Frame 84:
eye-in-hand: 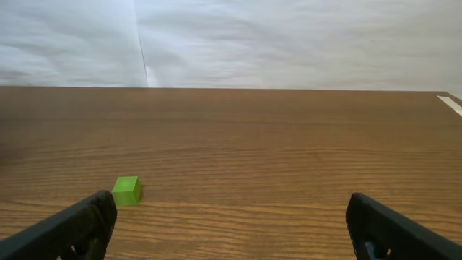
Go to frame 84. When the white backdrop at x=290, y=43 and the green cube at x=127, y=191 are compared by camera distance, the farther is the white backdrop.
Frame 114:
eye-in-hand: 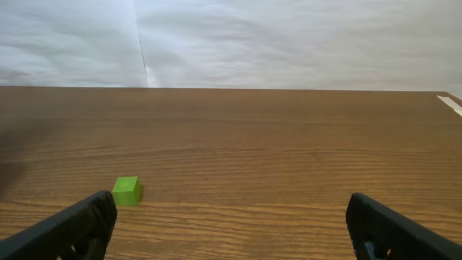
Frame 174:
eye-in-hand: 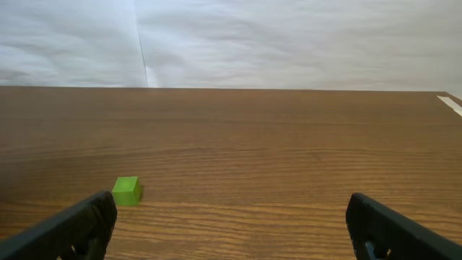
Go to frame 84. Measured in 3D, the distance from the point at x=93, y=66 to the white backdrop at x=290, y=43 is 19.8 in.
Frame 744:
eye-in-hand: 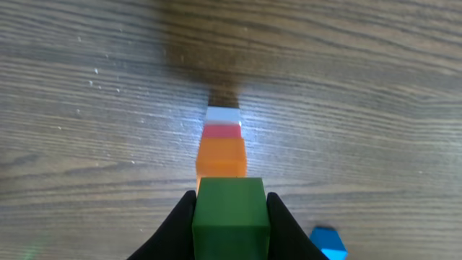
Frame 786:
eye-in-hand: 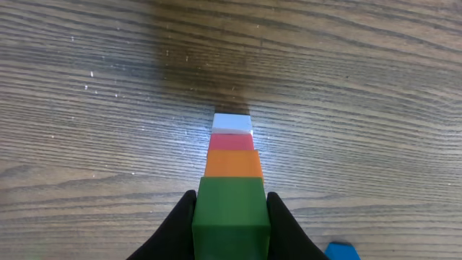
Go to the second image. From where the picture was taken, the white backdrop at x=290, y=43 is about 22.3 in away.
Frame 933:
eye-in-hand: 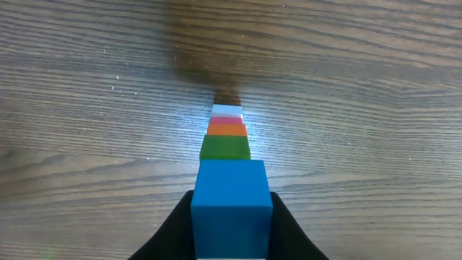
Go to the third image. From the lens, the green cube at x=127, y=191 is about 11.6 in away.
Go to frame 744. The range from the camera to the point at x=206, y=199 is 3.5 in.
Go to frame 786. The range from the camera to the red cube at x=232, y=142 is 5.4 in.
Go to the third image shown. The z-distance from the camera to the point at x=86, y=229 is 3.2 in.
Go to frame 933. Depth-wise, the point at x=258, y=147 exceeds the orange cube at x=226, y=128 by 2.9 in.
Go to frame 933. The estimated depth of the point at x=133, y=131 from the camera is 8.8 in.
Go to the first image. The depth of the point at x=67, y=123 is 18.8 in.
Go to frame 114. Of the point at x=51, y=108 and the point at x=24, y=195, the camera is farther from the point at x=51, y=108.
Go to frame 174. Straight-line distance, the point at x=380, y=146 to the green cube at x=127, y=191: 16.6 in.
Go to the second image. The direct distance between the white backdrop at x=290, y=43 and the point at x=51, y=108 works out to 22.7 in.
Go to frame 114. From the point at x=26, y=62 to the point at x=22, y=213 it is 19.8 in.
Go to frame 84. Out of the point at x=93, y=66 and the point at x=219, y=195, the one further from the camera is the point at x=93, y=66.
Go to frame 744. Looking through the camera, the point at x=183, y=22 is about 6.4 in away.
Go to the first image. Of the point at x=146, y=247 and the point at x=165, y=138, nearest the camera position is the point at x=146, y=247.
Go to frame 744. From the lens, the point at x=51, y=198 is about 8.9 in away.
